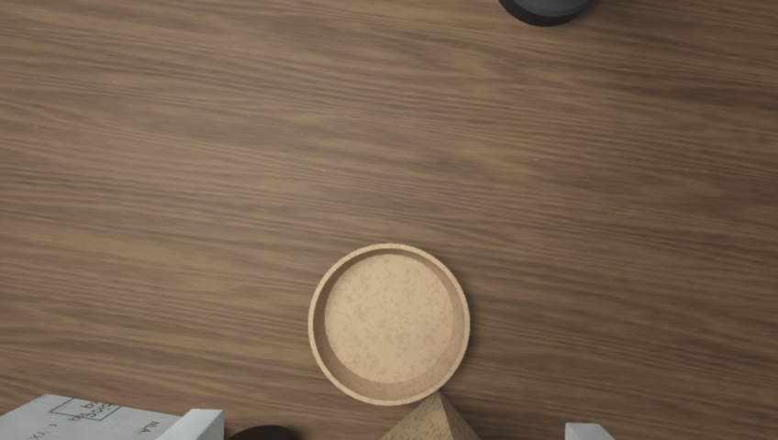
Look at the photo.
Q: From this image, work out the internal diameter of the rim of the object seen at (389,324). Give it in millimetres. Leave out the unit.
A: 114
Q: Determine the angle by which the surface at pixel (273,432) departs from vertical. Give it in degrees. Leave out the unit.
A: 0
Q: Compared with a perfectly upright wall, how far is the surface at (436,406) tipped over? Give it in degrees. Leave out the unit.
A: 0
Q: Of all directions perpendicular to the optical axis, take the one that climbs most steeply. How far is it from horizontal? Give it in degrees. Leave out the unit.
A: 1
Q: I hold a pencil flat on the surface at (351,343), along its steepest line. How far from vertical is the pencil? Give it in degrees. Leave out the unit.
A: 90
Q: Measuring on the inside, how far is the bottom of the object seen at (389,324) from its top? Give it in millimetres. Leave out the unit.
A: 19
